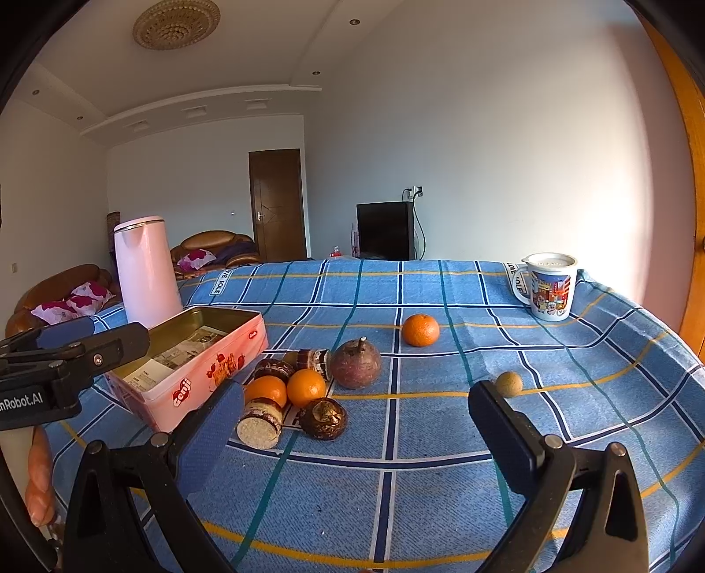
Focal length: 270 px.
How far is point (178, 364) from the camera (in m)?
0.30
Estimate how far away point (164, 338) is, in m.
0.32
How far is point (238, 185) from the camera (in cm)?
379.6
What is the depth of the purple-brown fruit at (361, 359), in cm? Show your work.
True size ≈ 4.9 cm
Edges: (335, 380), (376, 348)
Size in pixels = √((376 - 335)² + (380 - 348)²) = 52 px
Depth = focal length · true size / size in pixels = 270 · 4.9 / 52 = 25.4 cm
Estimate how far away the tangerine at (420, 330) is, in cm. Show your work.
True size ≈ 4.7 cm
Edges: (402, 330), (439, 330)
Size in pixels = 439 - 402 = 37 px
Depth = focal length · true size / size in pixels = 270 · 4.7 / 37 = 34.3 cm
